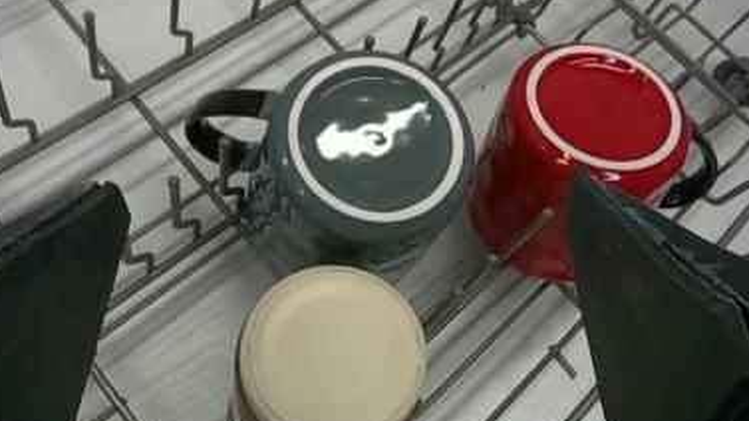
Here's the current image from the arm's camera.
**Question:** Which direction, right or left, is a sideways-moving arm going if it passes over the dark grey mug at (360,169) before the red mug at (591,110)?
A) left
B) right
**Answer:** B)

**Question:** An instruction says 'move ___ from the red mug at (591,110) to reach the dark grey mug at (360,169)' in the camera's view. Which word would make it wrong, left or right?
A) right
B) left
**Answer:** A)

